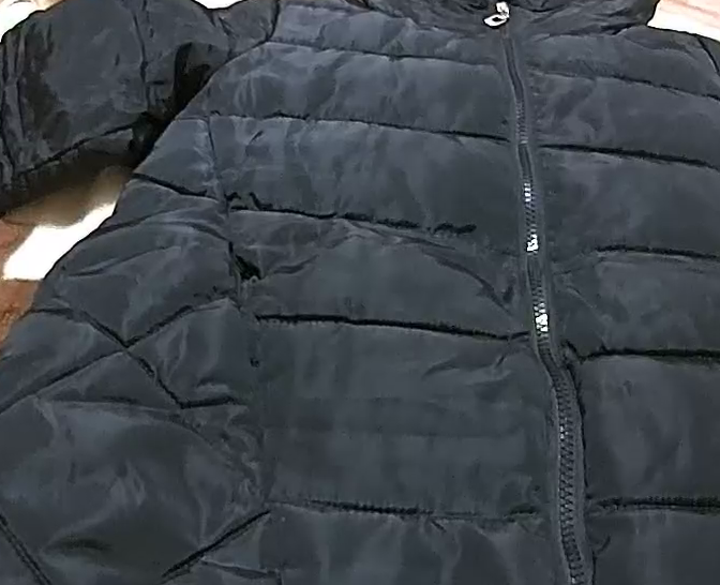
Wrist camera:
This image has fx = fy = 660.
The distance between the lens and point (30, 399) is 9.1 inches.
The scene depth at point (336, 207) is 13.2 inches.
The scene depth at point (491, 3) is 20.3 inches.
Relative to the camera, point (93, 393) sits at a depth of 9.4 inches.
Between point (233, 44) and point (190, 453), the one more in the foreground is point (190, 453).
The z-distance from the camera to point (544, 357) is 10.9 inches.
A string stretched from point (336, 207) to point (233, 44) would measure 5.6 inches.
